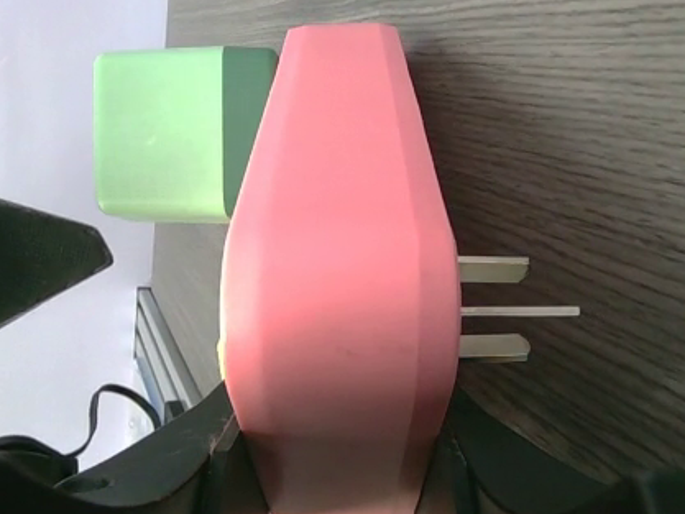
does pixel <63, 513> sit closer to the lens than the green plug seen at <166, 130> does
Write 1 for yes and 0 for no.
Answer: 1
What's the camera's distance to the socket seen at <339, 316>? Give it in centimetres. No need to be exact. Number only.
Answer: 8
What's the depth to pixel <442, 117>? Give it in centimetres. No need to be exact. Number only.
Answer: 17
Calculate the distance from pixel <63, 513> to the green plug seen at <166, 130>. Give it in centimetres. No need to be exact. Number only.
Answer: 13
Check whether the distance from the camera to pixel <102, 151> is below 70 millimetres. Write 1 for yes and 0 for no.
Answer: 0
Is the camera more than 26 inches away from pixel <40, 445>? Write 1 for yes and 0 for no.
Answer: 0
